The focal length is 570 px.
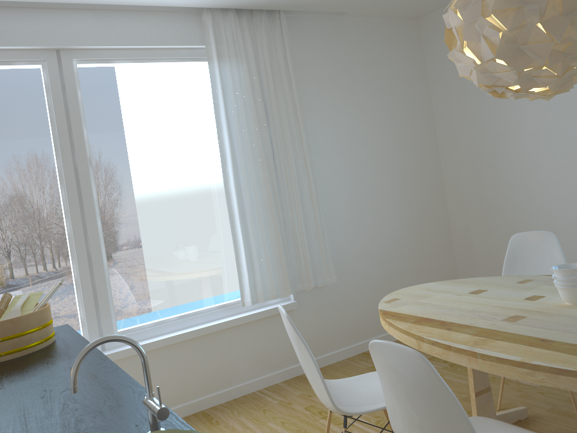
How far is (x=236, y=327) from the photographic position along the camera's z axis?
4.03 meters

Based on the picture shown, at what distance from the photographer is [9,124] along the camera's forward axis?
11.3 ft

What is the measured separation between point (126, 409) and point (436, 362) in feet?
10.3

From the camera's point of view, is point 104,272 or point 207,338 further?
point 207,338

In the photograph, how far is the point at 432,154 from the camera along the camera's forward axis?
5011 mm

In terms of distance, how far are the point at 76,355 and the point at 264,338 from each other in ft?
7.57

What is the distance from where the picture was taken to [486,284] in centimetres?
299

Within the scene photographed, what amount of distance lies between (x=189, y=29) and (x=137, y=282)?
176 cm

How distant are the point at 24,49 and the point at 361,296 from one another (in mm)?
2972

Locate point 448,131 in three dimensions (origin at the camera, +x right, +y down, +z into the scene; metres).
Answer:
(1.41, -0.75, 4.91)

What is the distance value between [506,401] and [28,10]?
363cm

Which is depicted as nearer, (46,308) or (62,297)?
(46,308)

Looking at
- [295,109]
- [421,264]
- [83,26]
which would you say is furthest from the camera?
[421,264]

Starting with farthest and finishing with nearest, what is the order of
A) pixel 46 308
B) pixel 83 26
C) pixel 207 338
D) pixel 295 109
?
pixel 295 109 → pixel 207 338 → pixel 83 26 → pixel 46 308

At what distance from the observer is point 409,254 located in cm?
484

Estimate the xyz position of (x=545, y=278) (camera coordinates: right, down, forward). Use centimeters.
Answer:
(132, 32, 291)

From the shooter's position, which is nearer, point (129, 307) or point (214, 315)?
point (129, 307)

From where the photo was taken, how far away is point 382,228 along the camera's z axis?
470 centimetres

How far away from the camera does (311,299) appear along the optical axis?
4343 millimetres

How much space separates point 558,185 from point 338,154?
5.40 feet

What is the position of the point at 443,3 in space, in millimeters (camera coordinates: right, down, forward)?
(1289, -1774, 4610)

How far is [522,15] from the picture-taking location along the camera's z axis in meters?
1.93

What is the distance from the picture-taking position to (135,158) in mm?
3804
